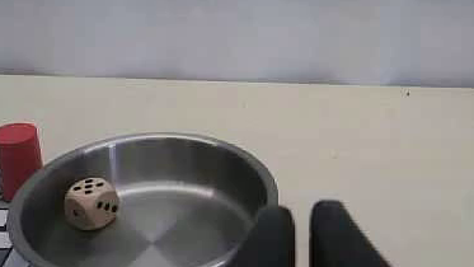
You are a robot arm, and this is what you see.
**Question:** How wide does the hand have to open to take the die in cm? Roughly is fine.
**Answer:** Approximately 4 centimetres

